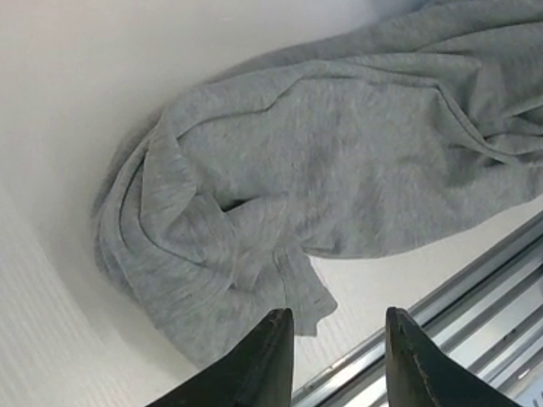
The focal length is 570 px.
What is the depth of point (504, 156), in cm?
40.3
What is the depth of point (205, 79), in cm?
36.1
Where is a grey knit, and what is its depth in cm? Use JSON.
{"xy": [373, 141], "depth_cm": 38.0}
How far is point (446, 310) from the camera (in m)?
0.446
